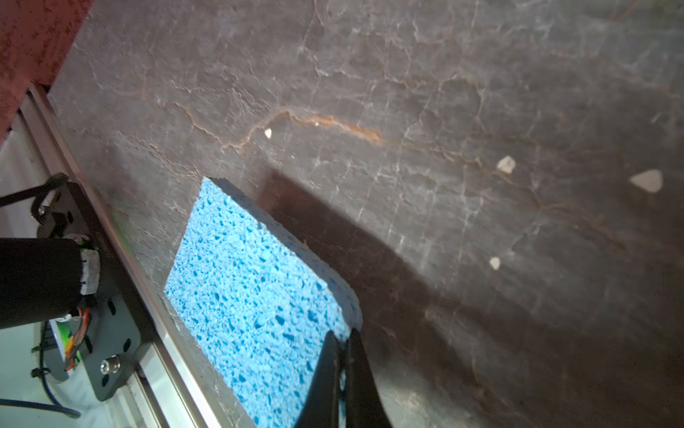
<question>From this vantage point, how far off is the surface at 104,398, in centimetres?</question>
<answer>Somewhere near 18.4 cm.</answer>
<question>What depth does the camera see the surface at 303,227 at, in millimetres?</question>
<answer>Roughly 149 mm.</answer>
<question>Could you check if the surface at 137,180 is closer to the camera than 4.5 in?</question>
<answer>No.</answer>
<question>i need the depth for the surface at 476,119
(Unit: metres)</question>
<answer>Looks like 0.121 m.</answer>
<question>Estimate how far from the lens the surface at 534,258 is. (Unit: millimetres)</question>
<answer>Approximately 106 mm.</answer>
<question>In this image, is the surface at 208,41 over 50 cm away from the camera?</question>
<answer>No.</answer>
